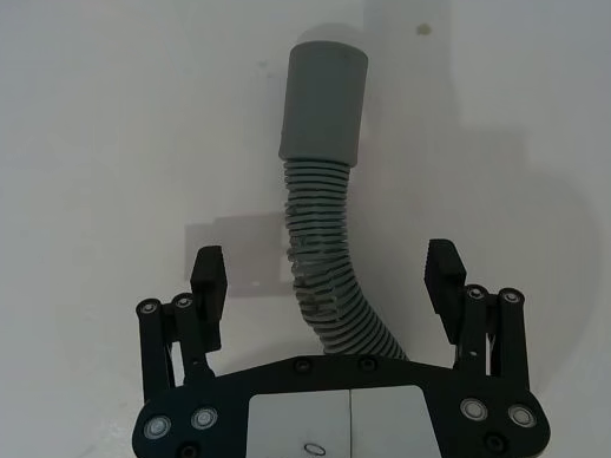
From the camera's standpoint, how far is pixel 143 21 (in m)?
0.158

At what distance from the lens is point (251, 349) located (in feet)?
0.551

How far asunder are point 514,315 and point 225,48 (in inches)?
5.09

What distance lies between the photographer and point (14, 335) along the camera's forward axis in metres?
0.171

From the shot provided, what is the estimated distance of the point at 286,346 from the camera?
0.167m

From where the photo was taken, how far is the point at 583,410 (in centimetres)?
16.7

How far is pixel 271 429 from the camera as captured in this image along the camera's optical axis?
4.05 inches

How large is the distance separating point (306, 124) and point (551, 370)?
12.3 cm

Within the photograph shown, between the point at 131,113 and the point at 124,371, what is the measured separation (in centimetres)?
9.3

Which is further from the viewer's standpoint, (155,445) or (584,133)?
(584,133)

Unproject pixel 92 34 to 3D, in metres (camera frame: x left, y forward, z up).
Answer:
(0.074, 0.159, 0.068)

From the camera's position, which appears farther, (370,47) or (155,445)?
(370,47)

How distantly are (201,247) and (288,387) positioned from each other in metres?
0.064

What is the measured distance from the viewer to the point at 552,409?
0.167 metres

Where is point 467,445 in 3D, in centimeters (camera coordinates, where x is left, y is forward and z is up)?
(-3.4, 9.9, -4.6)

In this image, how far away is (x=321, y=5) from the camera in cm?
15.6

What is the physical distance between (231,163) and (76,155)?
56 millimetres

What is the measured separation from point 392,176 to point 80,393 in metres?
0.138

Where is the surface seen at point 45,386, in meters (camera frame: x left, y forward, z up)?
(0.096, 0.173, -0.058)

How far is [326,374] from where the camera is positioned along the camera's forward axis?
0.115 metres

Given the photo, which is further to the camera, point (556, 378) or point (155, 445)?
point (556, 378)
